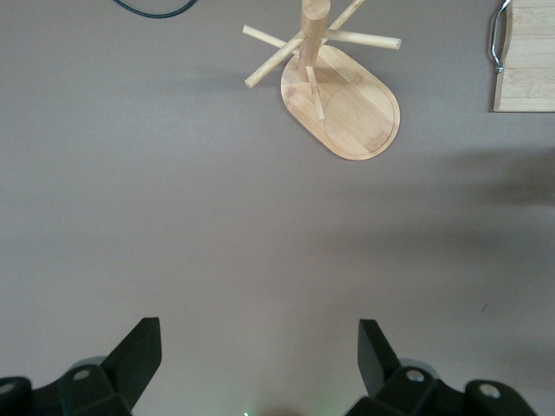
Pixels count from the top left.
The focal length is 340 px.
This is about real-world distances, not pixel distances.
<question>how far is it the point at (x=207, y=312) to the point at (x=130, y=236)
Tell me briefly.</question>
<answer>It's about 20.6 cm.</answer>
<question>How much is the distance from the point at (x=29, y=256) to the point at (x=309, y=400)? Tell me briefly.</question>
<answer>Close to 61.8 cm.</answer>
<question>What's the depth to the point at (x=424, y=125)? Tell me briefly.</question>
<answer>About 57.4 cm.</answer>
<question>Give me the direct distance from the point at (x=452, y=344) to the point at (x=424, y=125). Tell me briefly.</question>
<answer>Best guess: 42.2 cm.</answer>
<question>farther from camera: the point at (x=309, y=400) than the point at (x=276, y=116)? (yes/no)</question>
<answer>yes</answer>
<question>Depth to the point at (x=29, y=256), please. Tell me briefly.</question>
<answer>Close to 63.9 cm.</answer>
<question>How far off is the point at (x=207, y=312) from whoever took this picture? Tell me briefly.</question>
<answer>I'd estimate 65.0 cm.</answer>
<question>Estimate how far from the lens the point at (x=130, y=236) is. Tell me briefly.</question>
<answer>Estimated at 62.7 cm.</answer>
